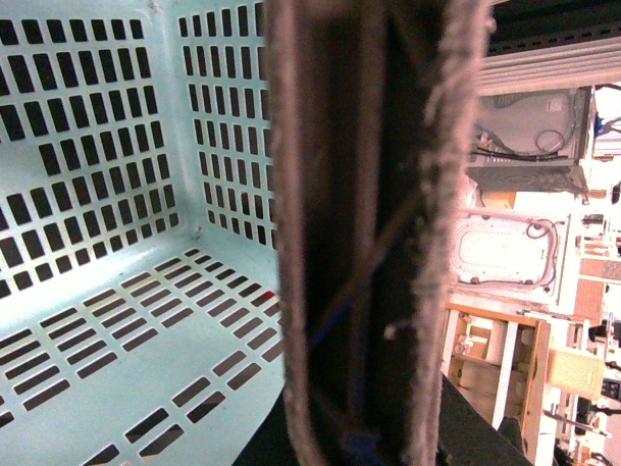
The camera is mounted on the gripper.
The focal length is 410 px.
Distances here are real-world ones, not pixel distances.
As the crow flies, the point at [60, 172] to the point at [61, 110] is 4.2cm.
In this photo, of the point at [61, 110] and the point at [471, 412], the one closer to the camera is the point at [471, 412].
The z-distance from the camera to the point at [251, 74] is 27.1cm.
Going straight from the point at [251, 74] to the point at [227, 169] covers 7.9cm.
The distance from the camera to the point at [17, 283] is 28.0cm.
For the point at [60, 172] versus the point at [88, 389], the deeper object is the point at [60, 172].
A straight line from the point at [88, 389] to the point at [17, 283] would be 9.9cm long.
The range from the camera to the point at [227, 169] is 32.2cm.
